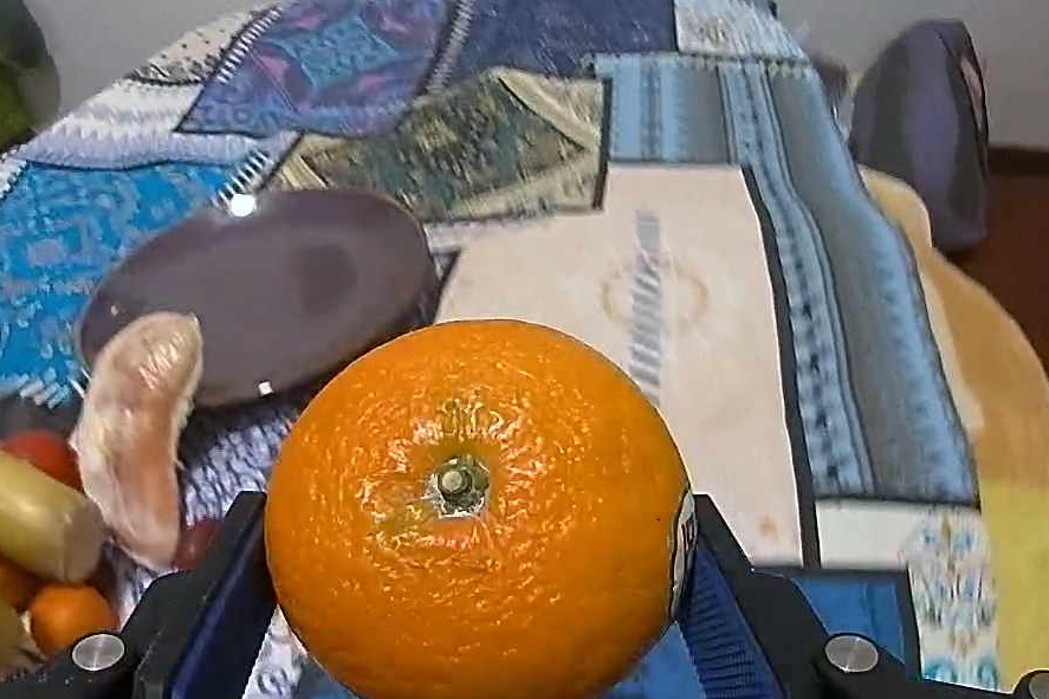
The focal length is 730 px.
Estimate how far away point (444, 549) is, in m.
0.086
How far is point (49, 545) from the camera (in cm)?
22.6
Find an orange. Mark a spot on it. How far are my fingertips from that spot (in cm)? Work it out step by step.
Where the fingertips would meet: at (474, 532), depth ≈ 12.9 cm
Orange: at (479, 510), depth ≈ 8.8 cm
Forward = object depth − fingertip depth = 8.8 − 12.9 = -4.1 cm
Right of the fingertips ≈ 0.0 cm
Down from the fingertips ≈ -1.4 cm
Total distance = √(forward² + right² + down²) = √((-4.1)² + 0.0² + (-1.4)²) = 4.3 cm
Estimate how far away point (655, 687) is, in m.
0.212
